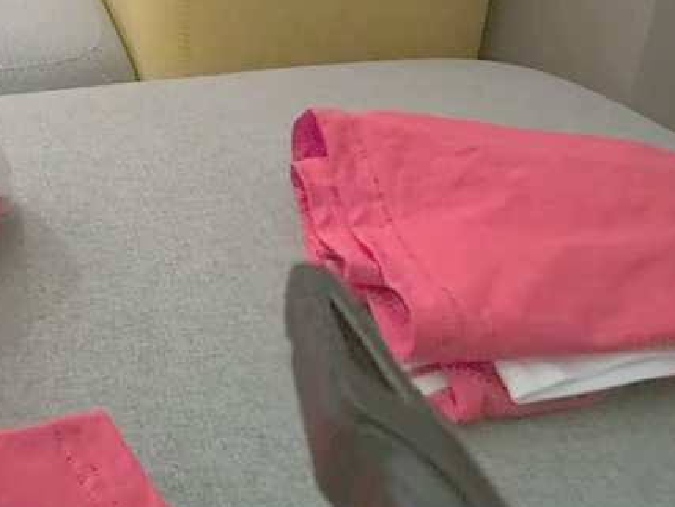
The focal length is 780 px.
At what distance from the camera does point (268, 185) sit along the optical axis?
16.06 inches

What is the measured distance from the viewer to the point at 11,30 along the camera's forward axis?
699 mm

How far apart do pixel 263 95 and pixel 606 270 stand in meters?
0.263

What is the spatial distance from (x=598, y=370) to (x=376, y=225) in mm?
96

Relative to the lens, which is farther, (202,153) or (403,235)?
(202,153)

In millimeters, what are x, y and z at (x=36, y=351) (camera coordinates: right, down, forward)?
(-112, 39, 289)

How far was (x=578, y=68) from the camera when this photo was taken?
0.707 m

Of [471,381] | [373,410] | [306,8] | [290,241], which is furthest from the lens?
[306,8]

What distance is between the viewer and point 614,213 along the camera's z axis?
1.170 ft

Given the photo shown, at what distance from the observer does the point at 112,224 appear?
0.361 metres

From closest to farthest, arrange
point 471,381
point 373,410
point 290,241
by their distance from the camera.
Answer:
point 373,410 < point 471,381 < point 290,241

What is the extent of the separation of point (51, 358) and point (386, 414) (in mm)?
228

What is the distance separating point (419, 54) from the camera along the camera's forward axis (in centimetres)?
75.8

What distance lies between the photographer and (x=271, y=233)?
0.370 m

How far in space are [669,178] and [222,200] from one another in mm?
193

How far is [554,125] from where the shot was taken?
52.8 cm

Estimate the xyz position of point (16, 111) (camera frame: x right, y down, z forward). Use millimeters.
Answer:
(-198, -88, 461)

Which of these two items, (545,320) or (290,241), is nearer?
(545,320)

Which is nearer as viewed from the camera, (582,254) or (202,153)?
(582,254)

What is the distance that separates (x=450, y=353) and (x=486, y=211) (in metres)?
0.081

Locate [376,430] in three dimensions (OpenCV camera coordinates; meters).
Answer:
(0.004, 0.018, 0.089)

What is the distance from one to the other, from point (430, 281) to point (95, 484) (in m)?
0.144

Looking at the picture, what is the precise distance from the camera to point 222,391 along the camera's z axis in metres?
0.292
